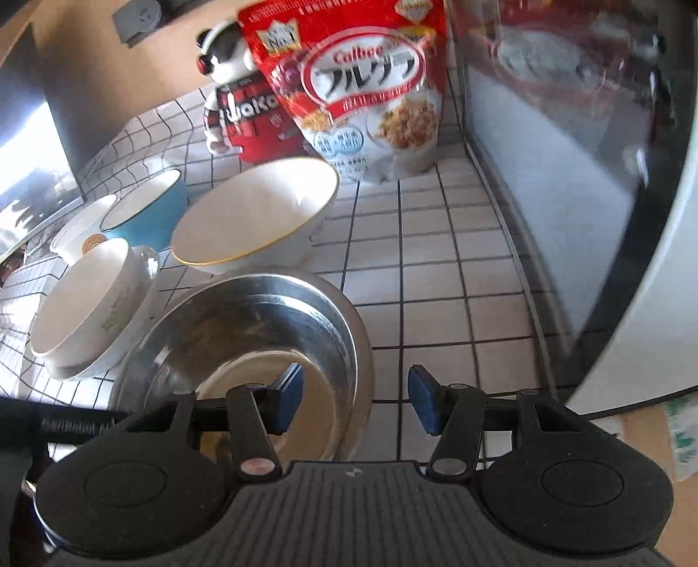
* **lens-to-point (466, 460) distance:** 57mm
* **point (143, 54) camera range:** 342mm
* **distant one of point (347, 97), point (244, 359):** point (347, 97)
* **depth of point (512, 370):** 174mm
* **point (347, 97) to point (436, 36) dist:** 138mm
* **farther object (point (574, 250) | point (436, 36)):** point (436, 36)
* **distance between point (574, 250) and point (512, 370):** 85mm
